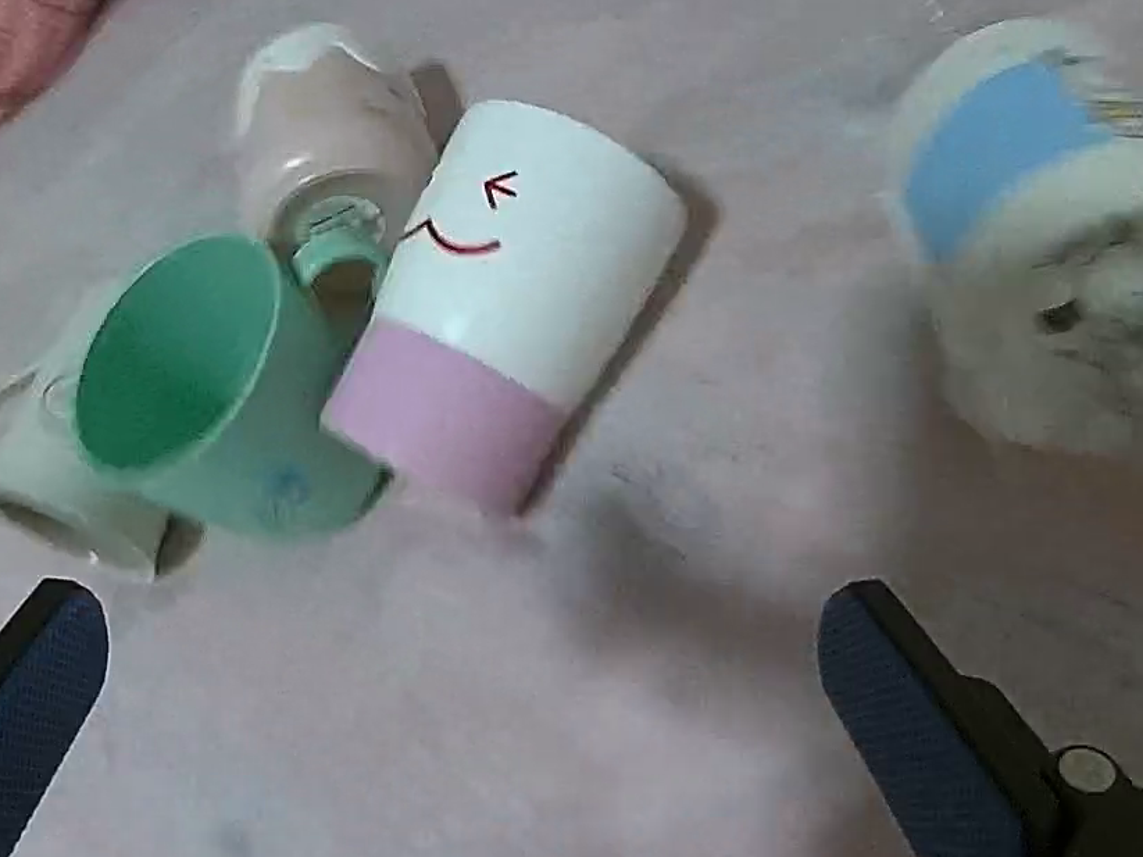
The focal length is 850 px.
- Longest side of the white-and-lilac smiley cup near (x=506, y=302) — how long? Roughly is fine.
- 10 cm
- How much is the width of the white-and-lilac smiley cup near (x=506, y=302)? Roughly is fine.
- 7 cm
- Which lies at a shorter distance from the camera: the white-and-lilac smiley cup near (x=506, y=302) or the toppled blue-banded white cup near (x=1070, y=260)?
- the toppled blue-banded white cup
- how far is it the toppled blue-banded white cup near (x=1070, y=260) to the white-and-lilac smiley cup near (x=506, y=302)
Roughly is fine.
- 13 cm
